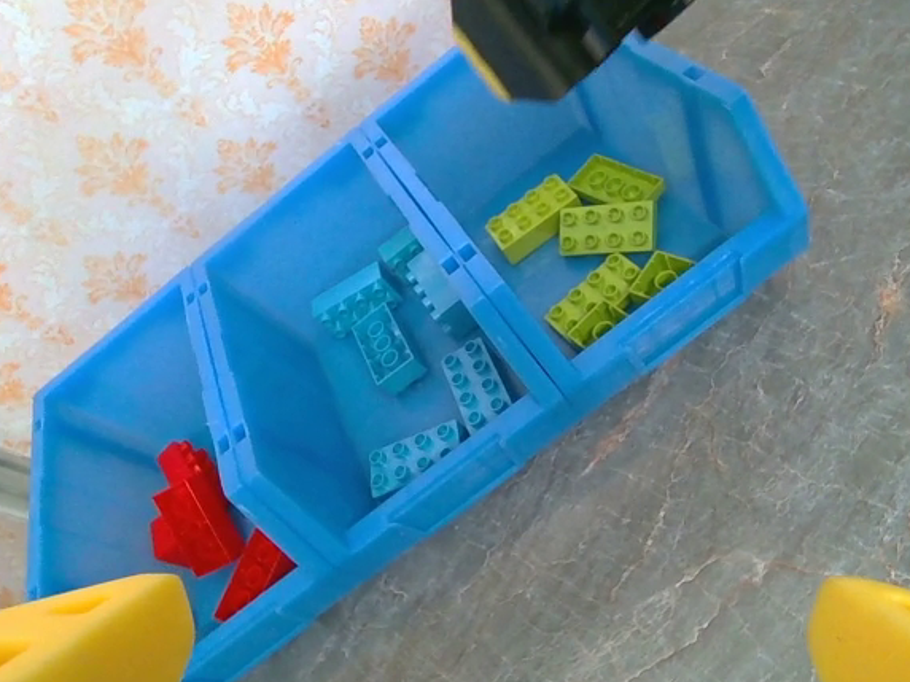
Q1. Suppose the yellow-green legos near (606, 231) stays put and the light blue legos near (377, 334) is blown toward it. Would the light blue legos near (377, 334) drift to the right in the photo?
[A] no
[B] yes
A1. [B]

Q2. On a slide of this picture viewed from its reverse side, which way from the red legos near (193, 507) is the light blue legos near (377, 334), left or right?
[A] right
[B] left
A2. [B]

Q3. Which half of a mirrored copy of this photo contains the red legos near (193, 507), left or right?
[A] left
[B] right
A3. [B]

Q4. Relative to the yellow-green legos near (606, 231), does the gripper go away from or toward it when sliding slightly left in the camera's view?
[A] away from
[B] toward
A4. [A]

